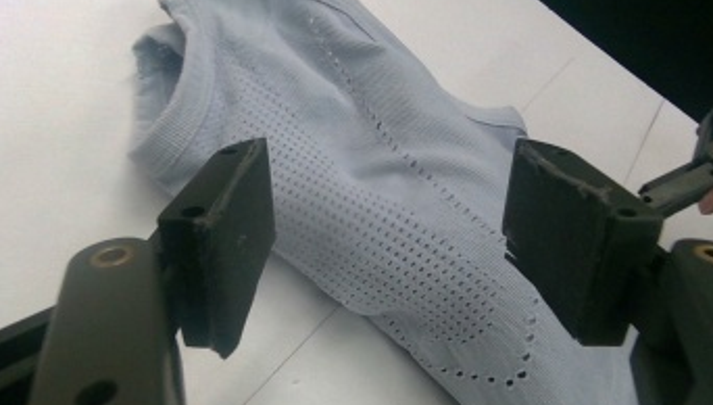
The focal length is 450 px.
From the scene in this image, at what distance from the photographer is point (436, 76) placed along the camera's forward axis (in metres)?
0.324

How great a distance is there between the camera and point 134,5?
25.2 cm

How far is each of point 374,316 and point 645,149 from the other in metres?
0.316

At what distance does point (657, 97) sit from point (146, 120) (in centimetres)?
45.6

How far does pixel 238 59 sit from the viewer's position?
0.199 m

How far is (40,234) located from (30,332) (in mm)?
120

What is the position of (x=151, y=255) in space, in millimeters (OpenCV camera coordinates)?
(-34, 9, 74)

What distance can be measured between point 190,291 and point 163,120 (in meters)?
0.110

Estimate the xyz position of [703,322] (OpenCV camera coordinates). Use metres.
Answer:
(0.047, 0.016, 0.061)

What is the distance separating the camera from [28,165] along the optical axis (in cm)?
18.0

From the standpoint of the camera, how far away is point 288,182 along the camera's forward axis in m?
0.174

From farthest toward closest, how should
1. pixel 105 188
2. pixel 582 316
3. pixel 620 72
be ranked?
pixel 620 72
pixel 105 188
pixel 582 316

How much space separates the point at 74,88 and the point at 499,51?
1.014 feet

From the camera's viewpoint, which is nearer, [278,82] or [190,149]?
[190,149]

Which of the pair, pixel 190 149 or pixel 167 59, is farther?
pixel 167 59

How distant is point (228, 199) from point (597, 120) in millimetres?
372

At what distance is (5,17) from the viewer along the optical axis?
215 mm

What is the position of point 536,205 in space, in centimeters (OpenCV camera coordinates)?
(4.0, 0.1, 10.1)

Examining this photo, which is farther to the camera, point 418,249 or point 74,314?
point 418,249

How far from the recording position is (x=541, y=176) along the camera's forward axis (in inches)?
3.87

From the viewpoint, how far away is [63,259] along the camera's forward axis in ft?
0.543

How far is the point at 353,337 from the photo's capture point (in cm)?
19.1

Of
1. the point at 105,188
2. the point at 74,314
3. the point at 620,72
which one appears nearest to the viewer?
the point at 74,314
